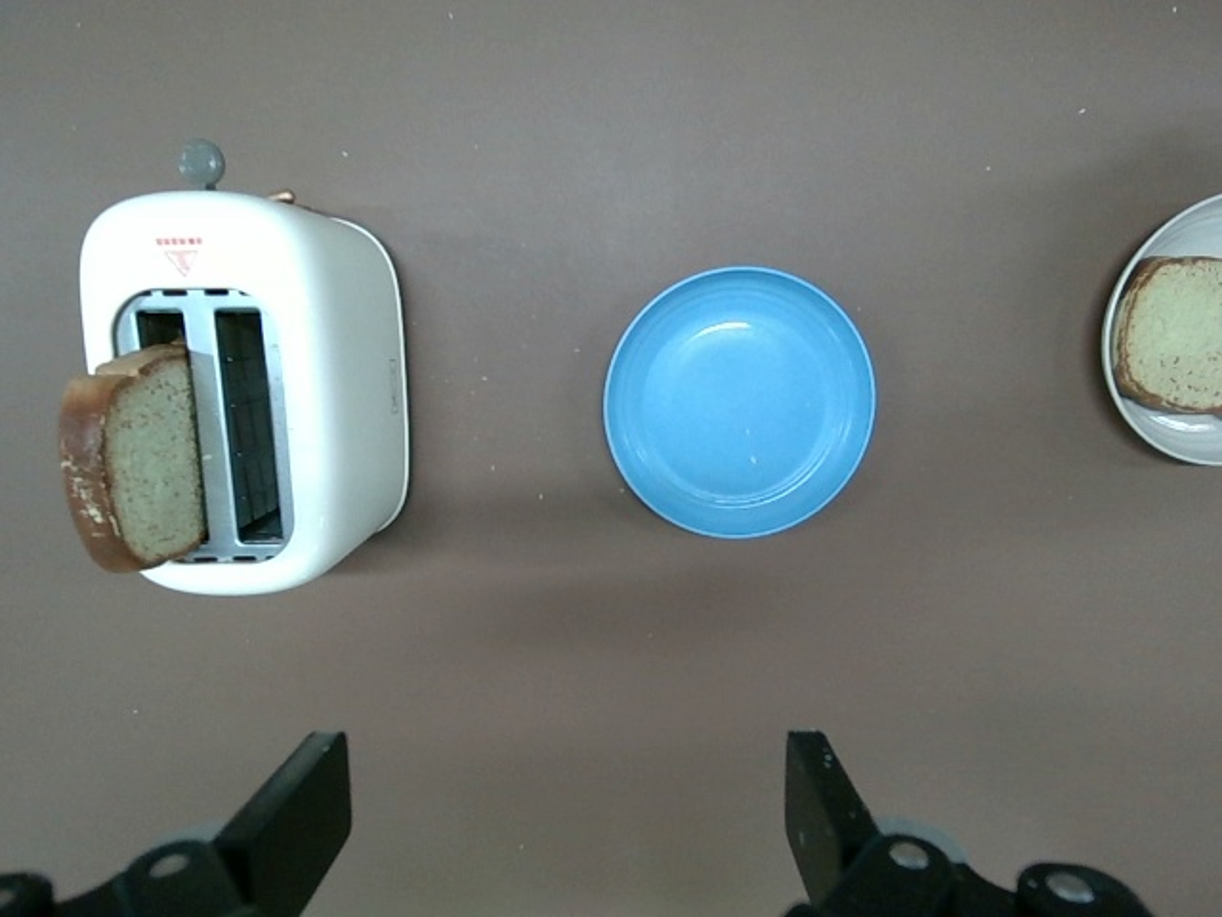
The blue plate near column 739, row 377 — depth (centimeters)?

approx. 54.9 centimeters

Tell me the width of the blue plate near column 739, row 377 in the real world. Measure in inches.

approx. 7.7 inches

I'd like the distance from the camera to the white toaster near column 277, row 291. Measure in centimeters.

approx. 38.5 centimeters

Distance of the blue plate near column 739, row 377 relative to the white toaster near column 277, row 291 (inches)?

approx. 12.4 inches

